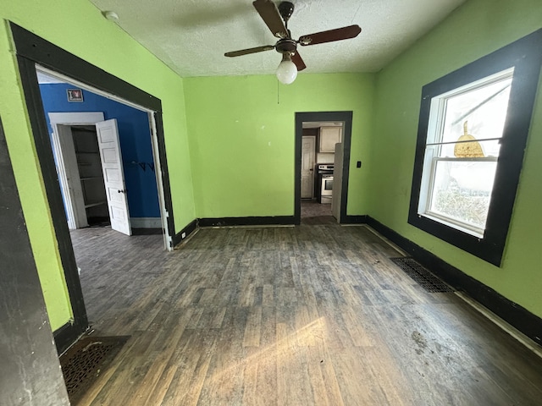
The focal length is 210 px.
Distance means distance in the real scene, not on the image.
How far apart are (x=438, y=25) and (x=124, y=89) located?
3410 mm

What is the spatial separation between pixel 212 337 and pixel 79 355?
2.99ft

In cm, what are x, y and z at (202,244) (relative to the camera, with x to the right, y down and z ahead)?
(-110, 66, 347)

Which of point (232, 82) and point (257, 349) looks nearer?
point (257, 349)

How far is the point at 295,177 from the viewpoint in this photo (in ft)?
13.6

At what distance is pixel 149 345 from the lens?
1585 millimetres

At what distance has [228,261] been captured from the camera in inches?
112

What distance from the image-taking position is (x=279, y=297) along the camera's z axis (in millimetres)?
2107

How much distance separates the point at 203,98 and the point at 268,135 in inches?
51.5

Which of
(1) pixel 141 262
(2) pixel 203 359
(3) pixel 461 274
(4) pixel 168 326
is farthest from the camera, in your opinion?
(1) pixel 141 262

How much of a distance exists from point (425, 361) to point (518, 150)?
1.69 metres

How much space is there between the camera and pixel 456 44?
2.12 meters

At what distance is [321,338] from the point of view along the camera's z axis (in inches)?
63.6

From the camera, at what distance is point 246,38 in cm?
254

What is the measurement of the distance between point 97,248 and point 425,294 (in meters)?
4.40

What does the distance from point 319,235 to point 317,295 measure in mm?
1702

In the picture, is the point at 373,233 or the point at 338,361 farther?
the point at 373,233

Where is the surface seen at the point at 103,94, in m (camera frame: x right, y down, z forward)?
(-1.63, -1.06, 2.10)

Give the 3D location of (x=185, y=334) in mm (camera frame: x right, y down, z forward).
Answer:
(-672, 1030, 1680)

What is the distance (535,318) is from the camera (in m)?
1.51

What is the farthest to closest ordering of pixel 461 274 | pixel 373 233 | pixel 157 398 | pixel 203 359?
pixel 373 233, pixel 461 274, pixel 203 359, pixel 157 398

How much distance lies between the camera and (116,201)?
13.1ft

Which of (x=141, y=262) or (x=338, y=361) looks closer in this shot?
(x=338, y=361)
